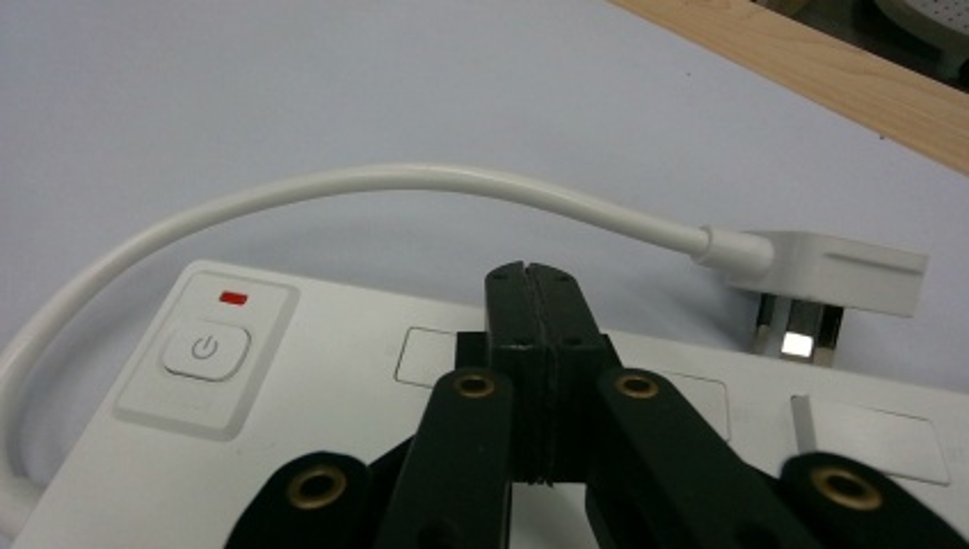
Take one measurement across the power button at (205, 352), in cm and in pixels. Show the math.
Actual size ≈ 1.3 cm
Opposite edges: (200, 379), (211, 322)
Apparent size = √((211 − 200)² + (379 − 322)²) = 58 px
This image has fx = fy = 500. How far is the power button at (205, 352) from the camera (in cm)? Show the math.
Distance from the camera = focal length × actual size / apparent size = 500 × 1.3 / 58 = 11.2 cm
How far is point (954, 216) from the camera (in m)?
0.171
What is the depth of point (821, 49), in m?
0.263
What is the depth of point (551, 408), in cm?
7.9
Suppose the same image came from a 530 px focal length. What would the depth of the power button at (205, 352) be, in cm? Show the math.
Distance from the camera = focal length × actual size / apparent size = 530 × 1.3 / 58 = 11.9 cm
